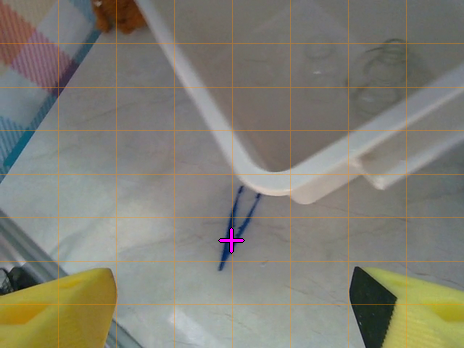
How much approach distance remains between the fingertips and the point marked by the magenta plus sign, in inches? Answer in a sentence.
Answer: In the pointing direction, the distance still to close between the jaws and the point marked by the magenta plus sign is 8.4 in.
